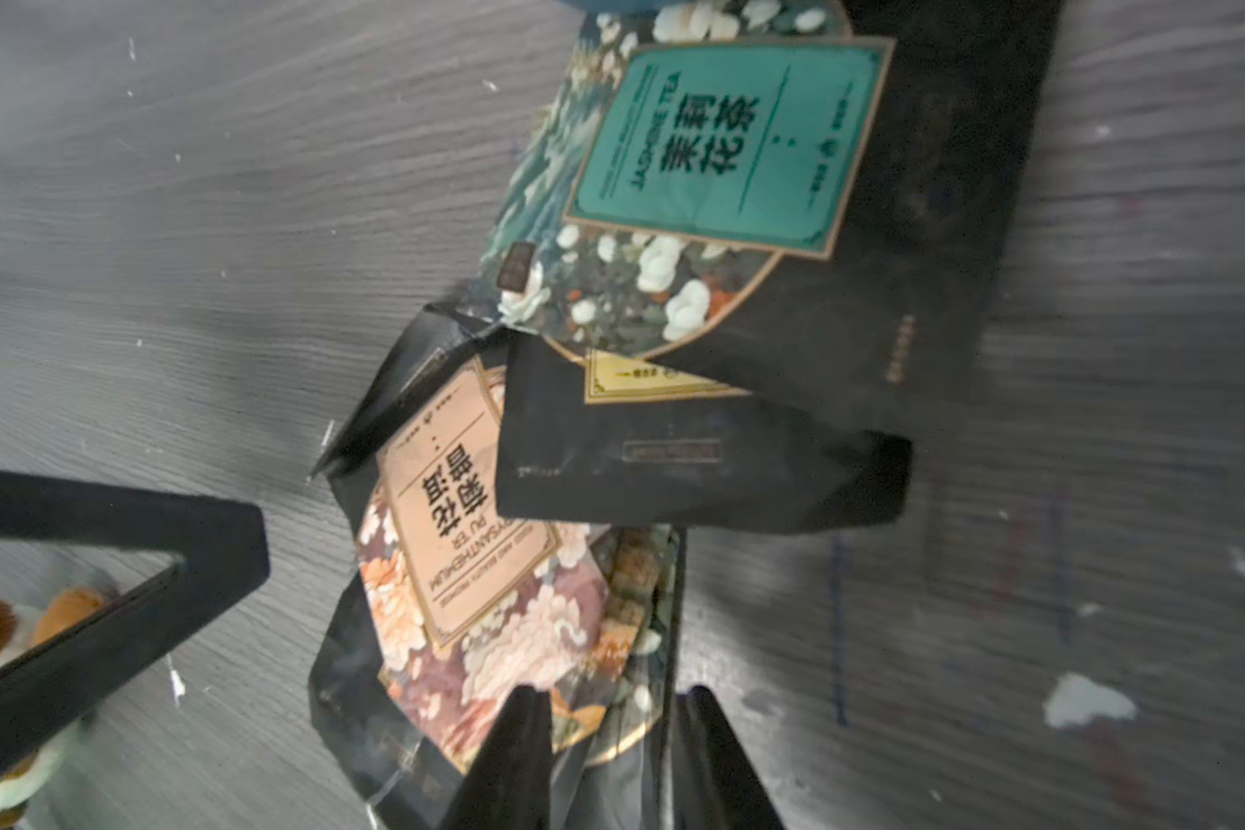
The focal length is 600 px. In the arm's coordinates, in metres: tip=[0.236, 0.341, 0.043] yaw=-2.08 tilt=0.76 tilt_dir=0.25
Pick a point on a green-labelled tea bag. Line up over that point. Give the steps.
Green-labelled tea bag: pixel (722, 140)
Spot straight below the gripper: (705, 654)
Gap right in the picture ≈ 0.013 m
Gap up in the picture ≈ 0.085 m
Picture right, in the arm's axes = (cos(yaw), sin(yaw)) = (cos(-2.08), sin(-2.08)) = (-0.487, -0.873)
Picture up, in the arm's axes = (-sin(yaw), cos(yaw)) = (0.873, -0.487)
Move = gap right × picture right + gap up × picture up = 0.013 × (-0.487, -0.873) + 0.085 × (0.873, -0.487) = (0.068, -0.053) m
New position = tip + move = (0.236, 0.341) + (0.068, -0.053) = (0.304, 0.288) m
Distance to move = √(0.068² + (-0.053)²) = 0.086 m
Lined up already (within 0.02 m)? 0.086 ≥ 0.02, so no
